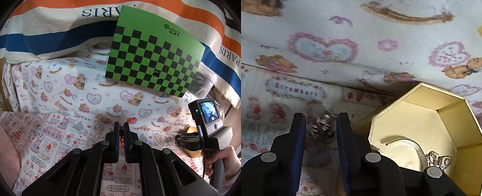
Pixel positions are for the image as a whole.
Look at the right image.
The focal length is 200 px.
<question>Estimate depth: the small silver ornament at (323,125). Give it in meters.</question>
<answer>0.142 m.</answer>
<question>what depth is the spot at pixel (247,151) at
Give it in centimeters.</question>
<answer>11.4 cm.</answer>
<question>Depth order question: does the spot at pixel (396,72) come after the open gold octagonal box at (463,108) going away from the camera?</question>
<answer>No.</answer>
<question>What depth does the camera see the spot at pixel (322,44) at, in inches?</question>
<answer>3.8 in.</answer>
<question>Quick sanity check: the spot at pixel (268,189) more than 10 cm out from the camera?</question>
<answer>No.</answer>
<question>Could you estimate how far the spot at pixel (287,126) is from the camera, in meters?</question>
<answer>0.130 m.</answer>
